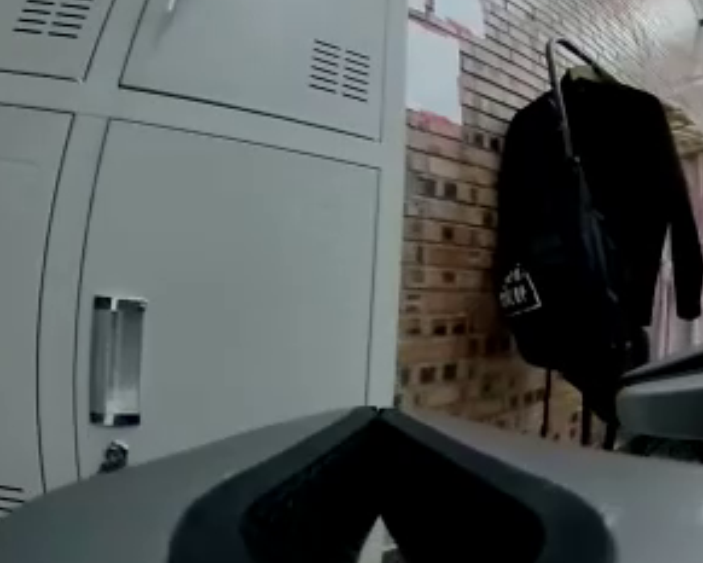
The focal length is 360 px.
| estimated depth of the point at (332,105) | 0.342 m. |
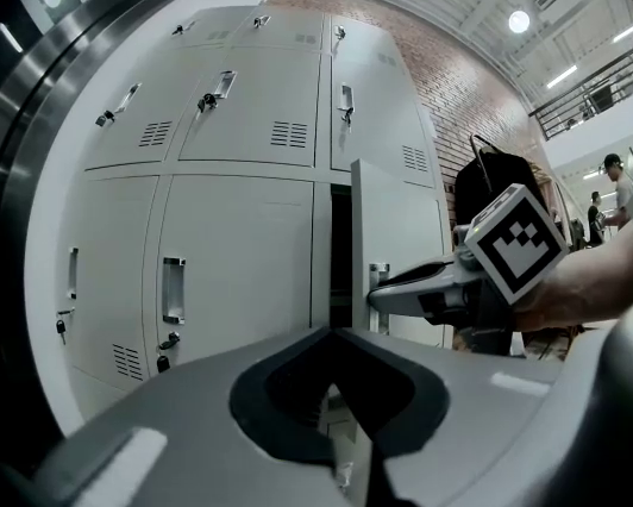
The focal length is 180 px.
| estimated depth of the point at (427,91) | 0.960 m. |
